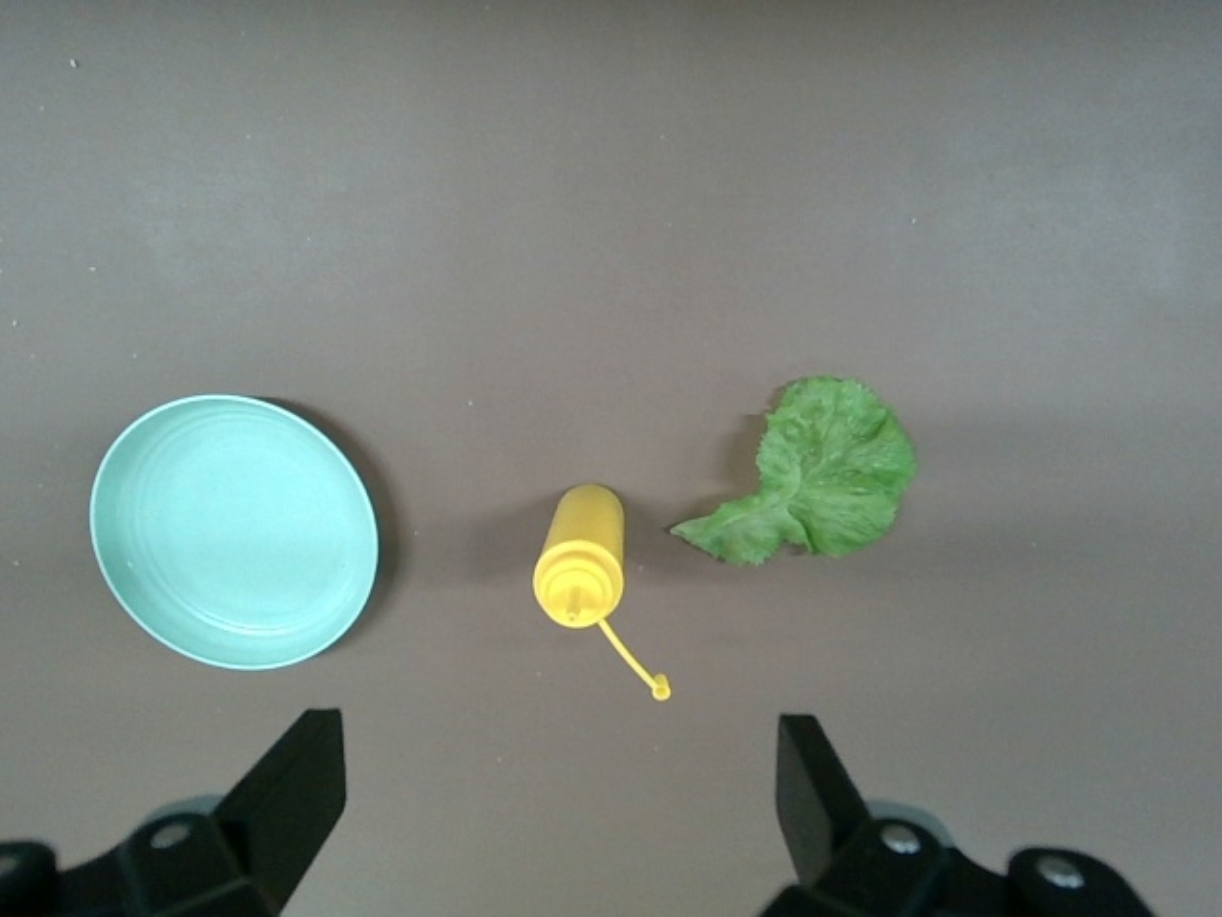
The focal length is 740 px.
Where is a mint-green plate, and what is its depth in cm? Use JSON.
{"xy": [231, 516], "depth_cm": 52.1}
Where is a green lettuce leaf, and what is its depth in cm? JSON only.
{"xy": [833, 459], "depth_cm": 50.2}
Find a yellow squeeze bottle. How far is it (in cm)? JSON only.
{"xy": [579, 572], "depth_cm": 37.4}
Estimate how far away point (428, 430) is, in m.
0.510
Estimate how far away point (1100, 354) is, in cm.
48.9
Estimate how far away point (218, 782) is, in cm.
57.6
